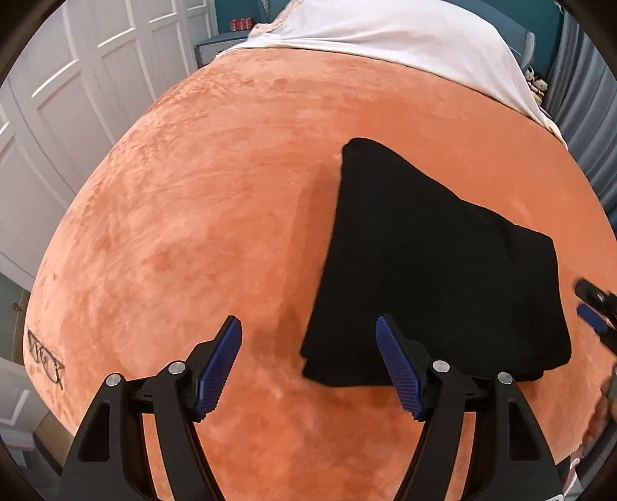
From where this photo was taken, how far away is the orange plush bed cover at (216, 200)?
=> That's 26.8 cm.
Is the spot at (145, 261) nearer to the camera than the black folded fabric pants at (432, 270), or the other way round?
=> Closer: the black folded fabric pants at (432, 270)
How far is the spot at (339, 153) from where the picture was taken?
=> Maybe 31.6 cm.
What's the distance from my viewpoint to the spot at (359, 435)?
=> Looks like 15.4 cm.
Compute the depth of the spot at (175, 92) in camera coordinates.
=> 45.4 cm or so.
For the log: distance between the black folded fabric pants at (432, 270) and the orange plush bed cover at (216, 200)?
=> Roughly 24.7 cm.
